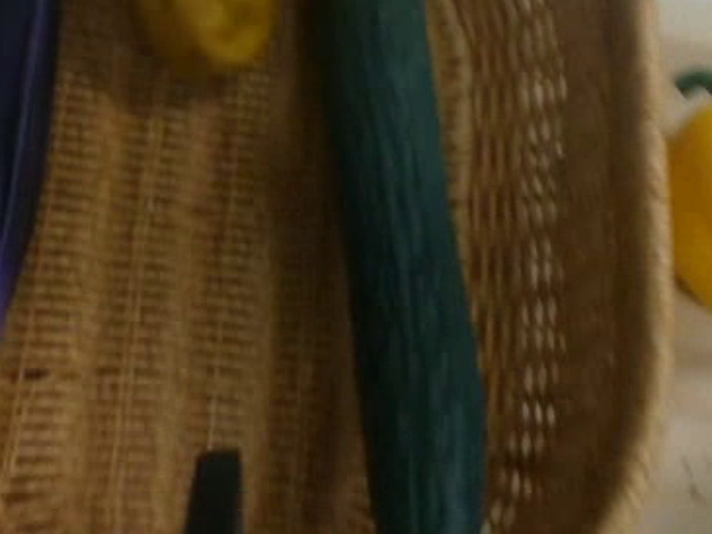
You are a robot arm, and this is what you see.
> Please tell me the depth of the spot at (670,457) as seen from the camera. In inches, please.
15.4in
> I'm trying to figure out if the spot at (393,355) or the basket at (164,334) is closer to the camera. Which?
the spot at (393,355)
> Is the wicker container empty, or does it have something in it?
It isn't empty; there is produce lying in it.
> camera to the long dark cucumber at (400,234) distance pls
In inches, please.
13.7in
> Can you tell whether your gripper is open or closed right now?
I can't tell for sure, because my gripper isn't clearly visible in this view.
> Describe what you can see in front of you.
I'm looking down into a woven wicker basket with a long dark green cucumber in it and a yellow item near the top. A dark purple or blue object is at the left edge, and a small dark shape shows at the bottom. Outside the basket on the right, a yellow object with a green stem, probably a pepper, sits on a pale surface.
